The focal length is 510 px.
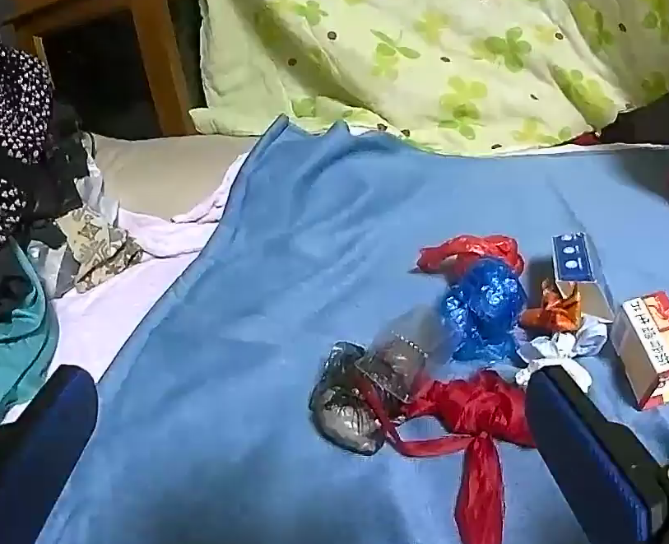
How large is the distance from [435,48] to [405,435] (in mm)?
832

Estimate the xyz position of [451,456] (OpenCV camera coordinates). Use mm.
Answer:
(89, 141, 360)

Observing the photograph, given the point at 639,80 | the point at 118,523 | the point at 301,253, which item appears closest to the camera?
the point at 118,523

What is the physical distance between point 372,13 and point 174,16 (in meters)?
0.437

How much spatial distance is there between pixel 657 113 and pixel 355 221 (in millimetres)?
685

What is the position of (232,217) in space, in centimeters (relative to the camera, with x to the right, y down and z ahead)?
(-15.0, -7.9, 73.2)

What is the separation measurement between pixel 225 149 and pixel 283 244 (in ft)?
1.000

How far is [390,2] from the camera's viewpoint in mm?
952

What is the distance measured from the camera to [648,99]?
0.826 meters

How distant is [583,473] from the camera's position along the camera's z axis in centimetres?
8.3

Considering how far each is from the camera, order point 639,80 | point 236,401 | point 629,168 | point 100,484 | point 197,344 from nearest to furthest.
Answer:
point 100,484 → point 236,401 → point 197,344 → point 629,168 → point 639,80

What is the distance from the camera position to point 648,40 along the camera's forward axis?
0.732 meters

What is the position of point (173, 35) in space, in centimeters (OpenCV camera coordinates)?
(-34.8, -50.8, 97.1)

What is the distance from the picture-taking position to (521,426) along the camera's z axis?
34.2 centimetres

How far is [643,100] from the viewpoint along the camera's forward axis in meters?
0.836

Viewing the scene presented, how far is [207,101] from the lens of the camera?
3.698 feet

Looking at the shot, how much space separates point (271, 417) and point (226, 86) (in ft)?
2.977

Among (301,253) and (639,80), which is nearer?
(301,253)

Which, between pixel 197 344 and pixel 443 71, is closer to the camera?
pixel 197 344

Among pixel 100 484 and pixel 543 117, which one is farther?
pixel 543 117

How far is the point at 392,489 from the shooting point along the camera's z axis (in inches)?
13.56

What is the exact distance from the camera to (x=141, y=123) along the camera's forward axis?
3.446 ft

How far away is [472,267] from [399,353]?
111 mm
